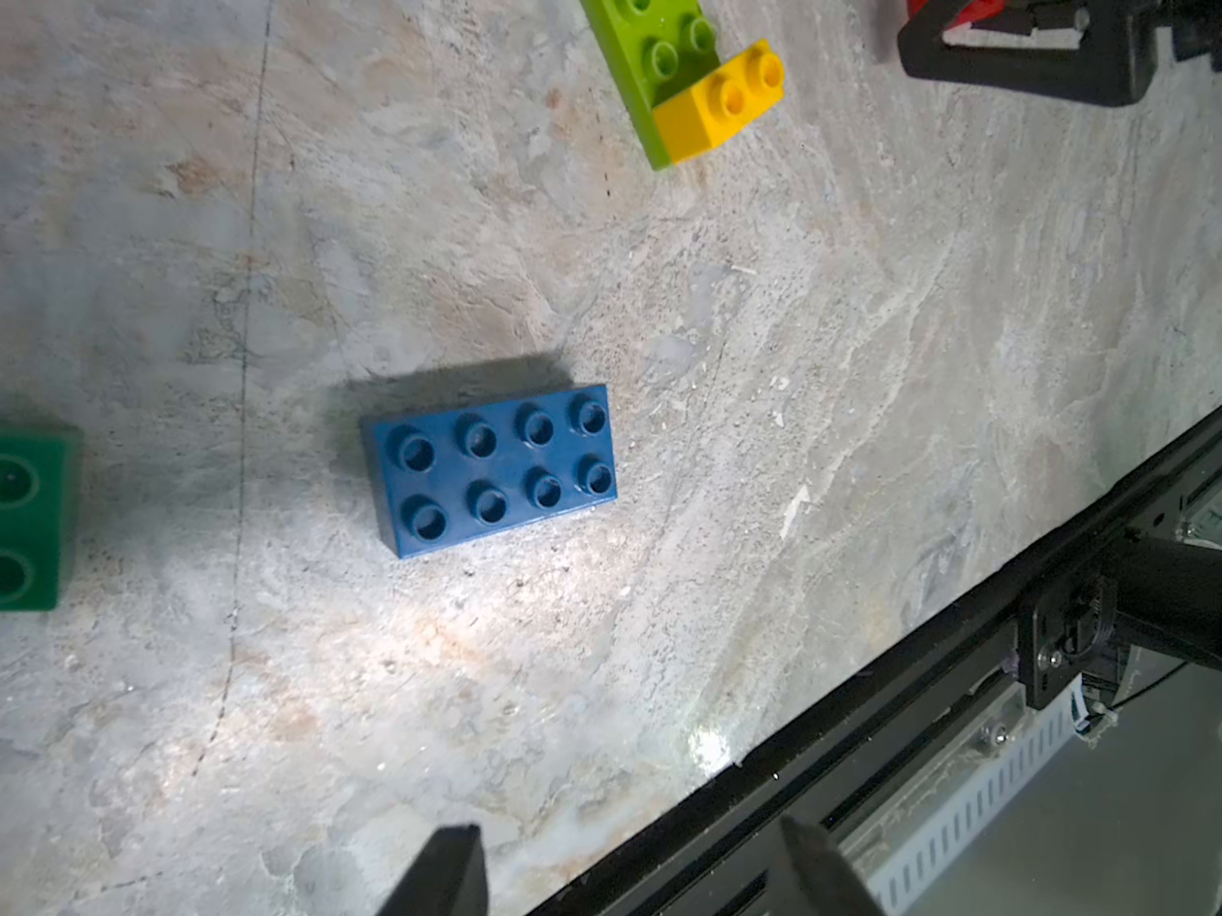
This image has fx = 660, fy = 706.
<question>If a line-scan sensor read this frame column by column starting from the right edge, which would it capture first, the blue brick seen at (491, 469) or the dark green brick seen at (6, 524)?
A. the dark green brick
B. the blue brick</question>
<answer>B</answer>
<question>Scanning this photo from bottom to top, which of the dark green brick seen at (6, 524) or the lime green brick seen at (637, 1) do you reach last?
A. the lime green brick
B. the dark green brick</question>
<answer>A</answer>
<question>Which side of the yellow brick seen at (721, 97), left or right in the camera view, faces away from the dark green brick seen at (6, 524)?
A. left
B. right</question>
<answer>B</answer>
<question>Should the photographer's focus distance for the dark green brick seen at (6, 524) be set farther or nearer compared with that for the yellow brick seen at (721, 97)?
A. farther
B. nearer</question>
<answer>B</answer>
